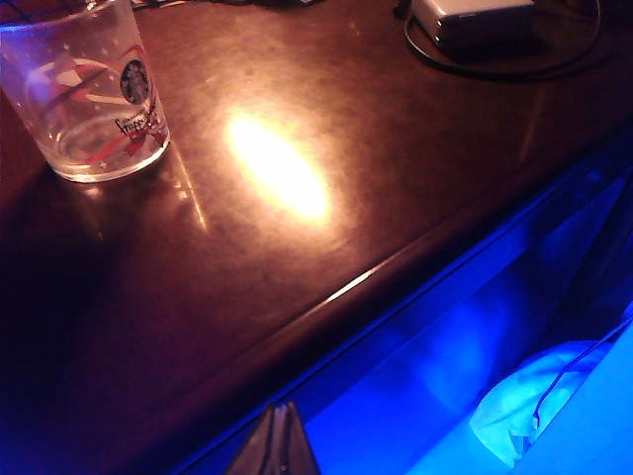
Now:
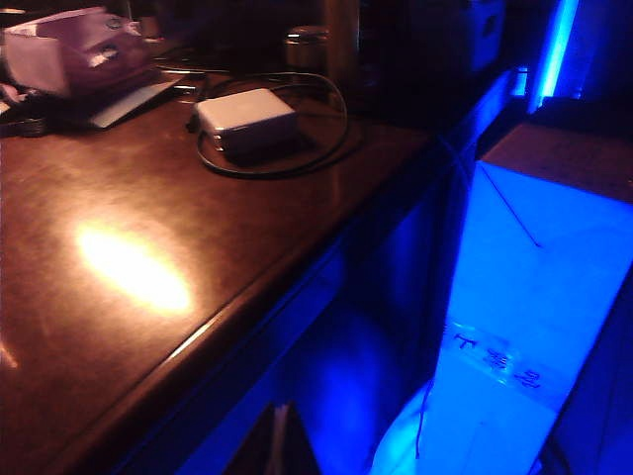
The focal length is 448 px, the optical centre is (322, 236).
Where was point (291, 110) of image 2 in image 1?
[531, 1]
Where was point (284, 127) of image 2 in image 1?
[520, 21]
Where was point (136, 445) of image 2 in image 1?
[348, 336]
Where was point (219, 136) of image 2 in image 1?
[439, 21]
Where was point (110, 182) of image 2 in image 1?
[315, 61]
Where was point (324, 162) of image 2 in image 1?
[563, 72]
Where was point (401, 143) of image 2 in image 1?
out of view
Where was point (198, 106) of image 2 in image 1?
out of view
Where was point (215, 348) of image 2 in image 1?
[432, 258]
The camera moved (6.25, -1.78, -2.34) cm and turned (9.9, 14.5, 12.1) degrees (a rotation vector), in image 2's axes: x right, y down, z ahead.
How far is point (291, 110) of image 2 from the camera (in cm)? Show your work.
Match in image 1: (531, 1)
Lens distortion: small
Without the rotation = (531, 1) rotated by (-9.9, -14.5, -12.1) degrees = (358, 82)
Parallax in x = 358 - 291 = 67 px
Pixels from centre = 358 - 322 = 36 px
Depth = (focal length · move right - pixels from centre · move ahead) / parallax = (448 · 6.25 - 36 · (-2.34)) / 67 = (2800 - (-84.24)) / 67 = 2884.24 / 67 = 43.0 cm
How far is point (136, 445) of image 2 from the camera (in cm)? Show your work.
Match in image 1: (348, 336)
Lens distortion: small
Without the rotation = (348, 336) rotated by (-9.9, -14.5, -12.1) degrees = (263, 427)
Parallax in x = 263 - 136 = 127 px
Pixels from centre = 263 - 322 = -59 px
Depth = (focal length · move right - pixels from centre · move ahead) / parallax = (448 · 6.25 - (-59) · (-2.34)) / 127 = (2800 - 138.06) / 127 = 2661.94 / 127 = 21.0 cm
